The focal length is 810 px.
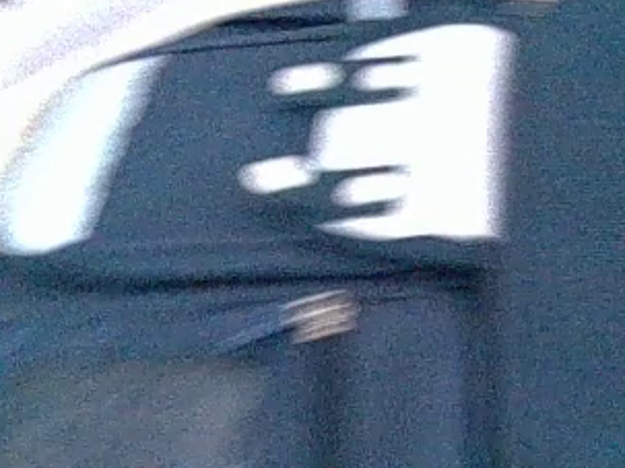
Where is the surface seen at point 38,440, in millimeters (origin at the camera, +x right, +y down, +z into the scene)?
(-85, 65, 261)

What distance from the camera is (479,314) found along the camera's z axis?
0.239 meters

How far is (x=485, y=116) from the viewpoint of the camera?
29.2 centimetres

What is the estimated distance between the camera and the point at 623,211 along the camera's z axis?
243 millimetres

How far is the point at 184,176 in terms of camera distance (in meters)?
0.310

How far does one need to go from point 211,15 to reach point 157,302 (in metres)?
0.305

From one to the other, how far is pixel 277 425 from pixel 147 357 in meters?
0.059

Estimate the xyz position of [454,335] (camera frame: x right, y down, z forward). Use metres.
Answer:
(0.042, 0.030, 0.237)

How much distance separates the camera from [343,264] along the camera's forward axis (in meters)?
0.269

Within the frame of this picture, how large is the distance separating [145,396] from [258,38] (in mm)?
169

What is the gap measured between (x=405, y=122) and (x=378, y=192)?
0.117ft

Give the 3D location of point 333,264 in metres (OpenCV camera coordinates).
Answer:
(0.007, 0.010, 0.270)

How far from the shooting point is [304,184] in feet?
0.956

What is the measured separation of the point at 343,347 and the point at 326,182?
0.222 feet

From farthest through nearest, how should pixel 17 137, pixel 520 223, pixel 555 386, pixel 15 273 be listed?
pixel 17 137
pixel 15 273
pixel 520 223
pixel 555 386

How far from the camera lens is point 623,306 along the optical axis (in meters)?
0.223

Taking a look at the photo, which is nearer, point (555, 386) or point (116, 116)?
point (555, 386)

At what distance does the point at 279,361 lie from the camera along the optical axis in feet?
0.832

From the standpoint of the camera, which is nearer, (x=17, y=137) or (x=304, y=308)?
(x=304, y=308)

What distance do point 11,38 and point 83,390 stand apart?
1.047ft

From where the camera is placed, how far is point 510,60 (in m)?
0.305

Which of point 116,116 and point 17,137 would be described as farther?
point 17,137

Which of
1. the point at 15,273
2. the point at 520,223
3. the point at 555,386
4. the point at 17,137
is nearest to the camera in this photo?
the point at 555,386
